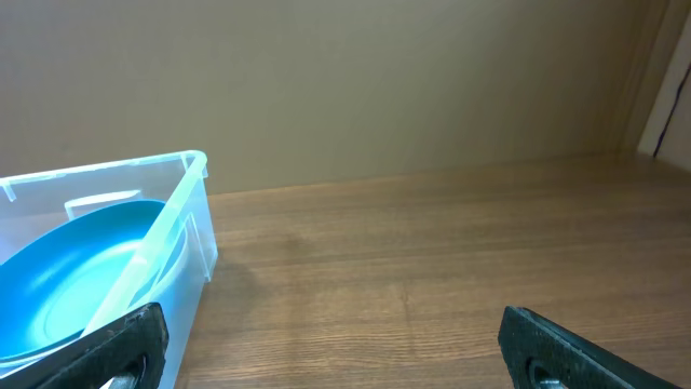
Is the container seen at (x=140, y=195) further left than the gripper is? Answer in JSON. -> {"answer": true}
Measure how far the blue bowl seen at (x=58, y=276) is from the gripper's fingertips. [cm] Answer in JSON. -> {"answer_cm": 43}
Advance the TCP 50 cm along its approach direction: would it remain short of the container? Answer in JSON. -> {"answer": false}
